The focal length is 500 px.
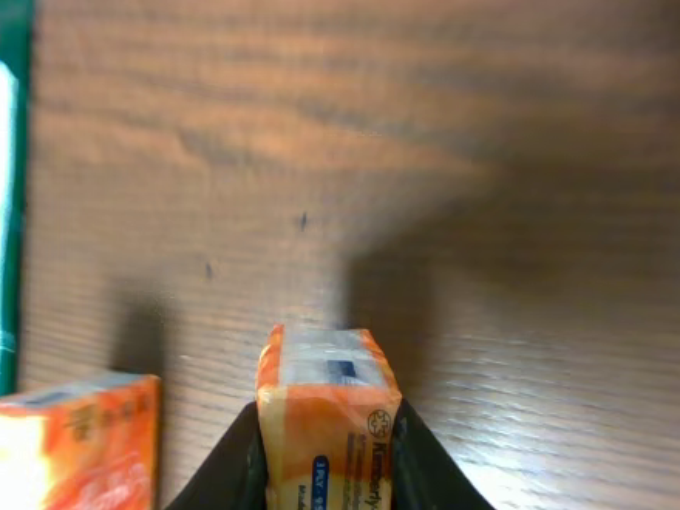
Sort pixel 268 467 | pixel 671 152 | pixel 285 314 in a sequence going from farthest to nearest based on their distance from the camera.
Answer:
pixel 285 314, pixel 671 152, pixel 268 467

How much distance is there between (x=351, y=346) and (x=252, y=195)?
0.263 feet

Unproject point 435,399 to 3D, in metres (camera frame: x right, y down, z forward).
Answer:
(0.028, 0.043, 0.148)

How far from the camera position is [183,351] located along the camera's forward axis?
17.3 cm

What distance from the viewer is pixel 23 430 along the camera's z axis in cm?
12.8

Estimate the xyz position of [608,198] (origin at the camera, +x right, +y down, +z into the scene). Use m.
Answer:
(0.071, -0.015, 0.136)

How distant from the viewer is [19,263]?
193mm

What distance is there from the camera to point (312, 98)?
159 mm

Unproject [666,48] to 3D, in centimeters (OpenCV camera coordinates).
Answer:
(8.4, -5.3, 13.2)

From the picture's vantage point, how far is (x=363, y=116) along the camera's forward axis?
15.5 cm

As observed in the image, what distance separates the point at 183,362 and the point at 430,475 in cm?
12.7

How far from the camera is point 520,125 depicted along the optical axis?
14.2cm

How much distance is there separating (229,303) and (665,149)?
0.438ft

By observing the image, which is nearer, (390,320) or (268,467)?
(268,467)

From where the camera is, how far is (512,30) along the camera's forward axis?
143 mm

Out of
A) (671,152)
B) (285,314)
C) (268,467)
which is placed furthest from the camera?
(285,314)

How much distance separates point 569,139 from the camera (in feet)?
0.454

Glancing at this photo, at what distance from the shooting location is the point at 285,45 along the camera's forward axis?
6.39 inches

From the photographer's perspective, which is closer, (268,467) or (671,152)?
(268,467)

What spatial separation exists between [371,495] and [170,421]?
117 millimetres

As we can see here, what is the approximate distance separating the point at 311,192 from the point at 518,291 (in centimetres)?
6.8

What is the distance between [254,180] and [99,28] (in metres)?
0.088
